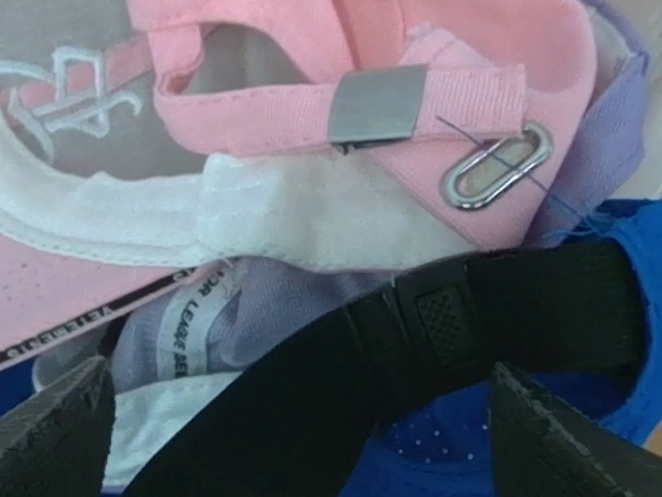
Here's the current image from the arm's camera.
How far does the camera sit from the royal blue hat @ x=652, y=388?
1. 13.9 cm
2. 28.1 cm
1
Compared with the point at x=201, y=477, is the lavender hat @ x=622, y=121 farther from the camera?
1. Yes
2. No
1
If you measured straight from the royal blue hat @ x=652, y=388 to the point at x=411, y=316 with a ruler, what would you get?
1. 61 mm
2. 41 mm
2
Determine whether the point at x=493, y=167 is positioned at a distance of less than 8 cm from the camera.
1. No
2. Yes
1
